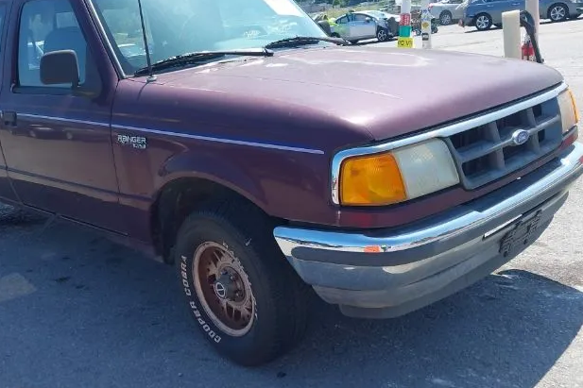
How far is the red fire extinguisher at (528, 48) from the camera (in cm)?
798.0
